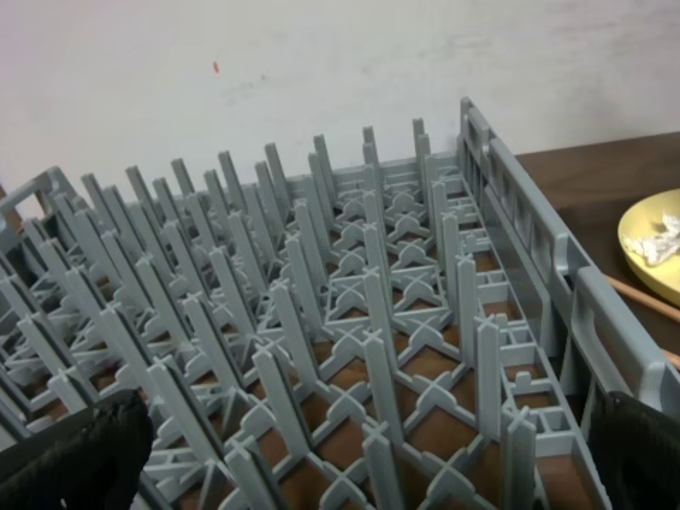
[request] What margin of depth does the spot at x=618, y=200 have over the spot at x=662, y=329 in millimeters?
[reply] 144
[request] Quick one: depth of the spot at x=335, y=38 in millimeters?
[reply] 524
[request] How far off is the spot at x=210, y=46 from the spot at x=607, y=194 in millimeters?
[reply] 465
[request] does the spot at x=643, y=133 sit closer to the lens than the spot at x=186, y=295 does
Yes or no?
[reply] no
